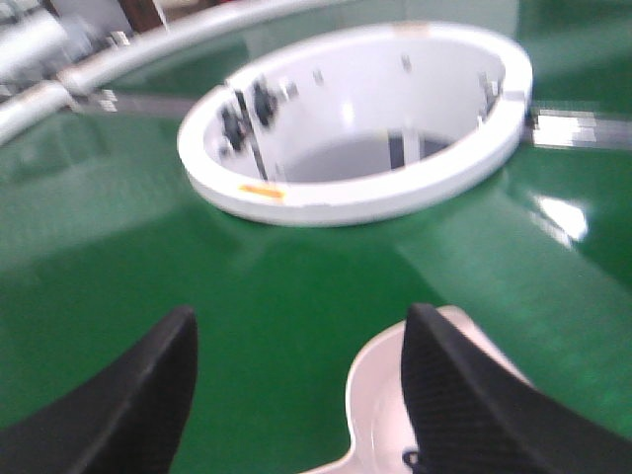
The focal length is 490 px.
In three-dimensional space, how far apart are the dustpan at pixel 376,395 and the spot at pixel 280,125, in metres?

roughly 0.763 m

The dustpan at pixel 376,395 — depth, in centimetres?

roughly 40.8 cm

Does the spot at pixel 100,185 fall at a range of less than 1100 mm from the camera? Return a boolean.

true

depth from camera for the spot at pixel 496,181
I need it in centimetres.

roughly 63.3 cm

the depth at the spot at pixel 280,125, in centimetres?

roughly 107.8 cm

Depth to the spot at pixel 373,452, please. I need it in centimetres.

roughly 38.2 cm

